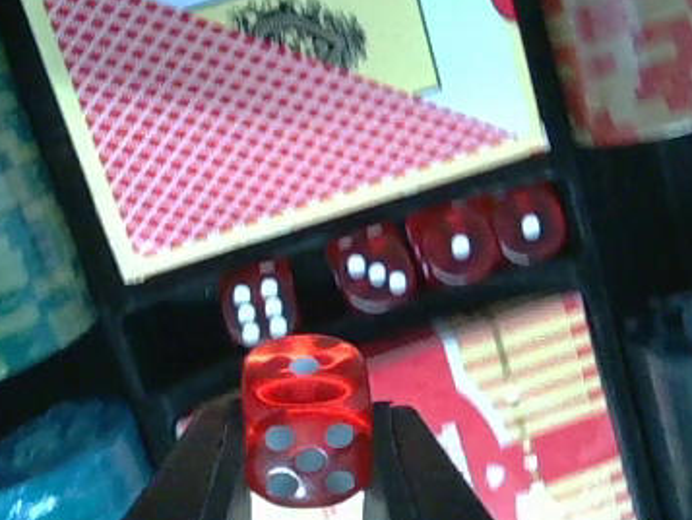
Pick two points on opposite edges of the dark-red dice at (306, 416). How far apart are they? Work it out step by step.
Actual span ≈ 2.2 cm
Opposite edges: (306, 336), (306, 507)
Apparent span = 507 − 336 = 171 px
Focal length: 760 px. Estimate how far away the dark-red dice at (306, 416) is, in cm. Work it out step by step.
Depth = focal length × actual span ÷ apparent span = 760 × 2.2 ÷ 171 = 9.8 cm
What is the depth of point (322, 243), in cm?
15.5
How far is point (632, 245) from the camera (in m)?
0.18
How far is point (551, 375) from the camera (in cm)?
16.3
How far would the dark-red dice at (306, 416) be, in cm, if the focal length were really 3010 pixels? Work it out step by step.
Depth = focal length × actual span ÷ apparent span = 3010 × 2.2 ÷ 171 = 38.7 cm
